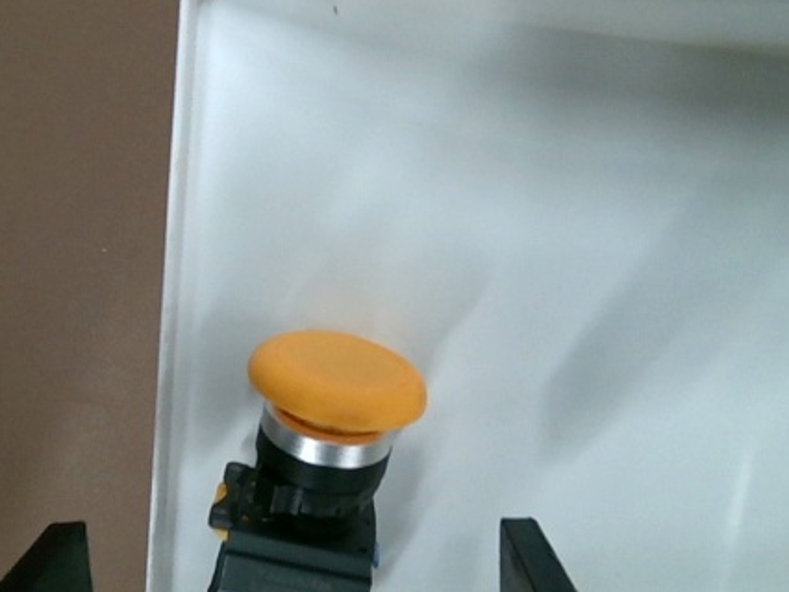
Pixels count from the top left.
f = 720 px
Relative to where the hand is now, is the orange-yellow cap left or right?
Right.
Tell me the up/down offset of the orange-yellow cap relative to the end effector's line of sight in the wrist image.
Up: 0.036m.
